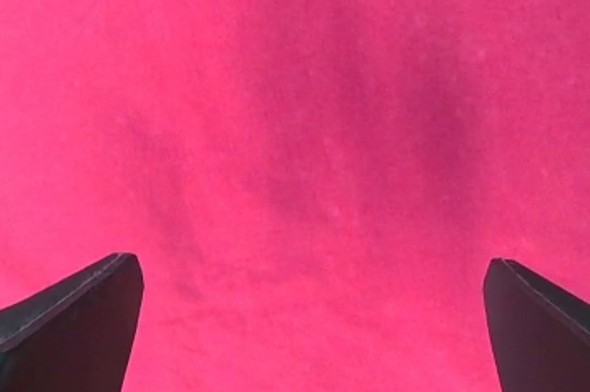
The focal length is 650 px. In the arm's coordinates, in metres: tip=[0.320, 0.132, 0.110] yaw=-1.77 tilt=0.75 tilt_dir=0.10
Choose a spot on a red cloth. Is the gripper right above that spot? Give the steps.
Red cloth: at (323, 57)
Going straight down, the gripper lands at: (382, 207)
Offset right in the image ≈ -0.022 m
Offset up in the image ≈ 0.055 m
Image right, in the arm's axes = (cos(yaw), sin(yaw)) = (cos(-1.77), sin(-1.77)) = (-0.198, -0.980)
Image up, in the arm's axes = (-sin(yaw), cos(yaw)) = (0.980, -0.198)
Move = offset right × image right + offset up × image up = -0.022 × (-0.198, -0.980) + 0.055 × (0.980, -0.198) = (0.058, 0.011) m
New position = tip + move = (0.320, 0.132) + (0.058, 0.011) = (0.378, 0.143) m
Distance to move = √(0.058² + 0.011²) = 0.059 m
Lined up (within 0.02 m)? 0.059 ≥ 0.02, so no
